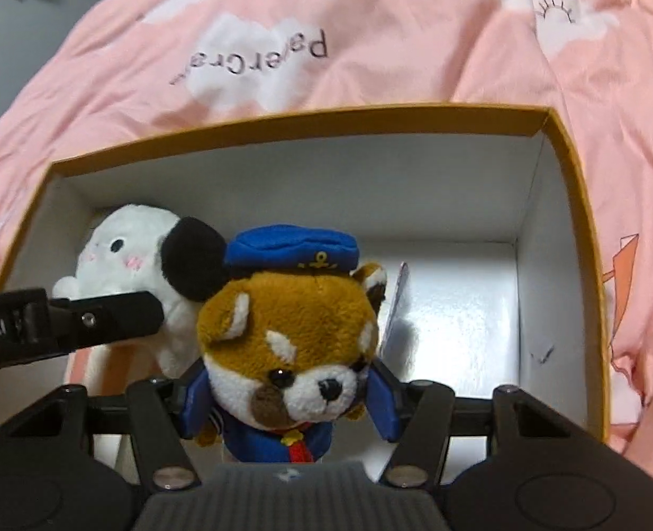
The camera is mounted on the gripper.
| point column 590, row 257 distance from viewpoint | 11.8 centimetres |
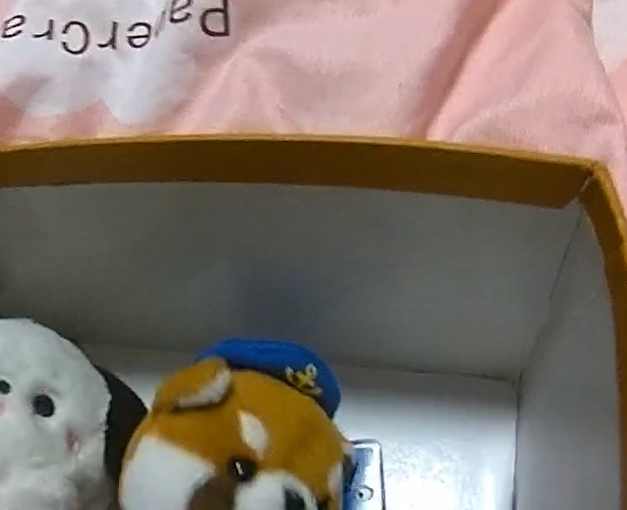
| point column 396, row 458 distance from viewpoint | 22.3 centimetres |
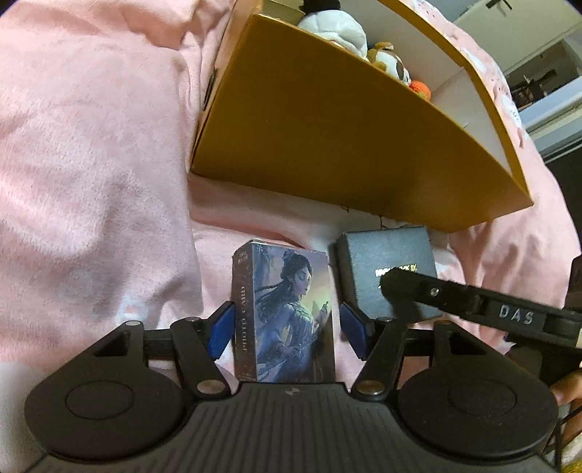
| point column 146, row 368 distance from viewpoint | 6.1 centimetres |
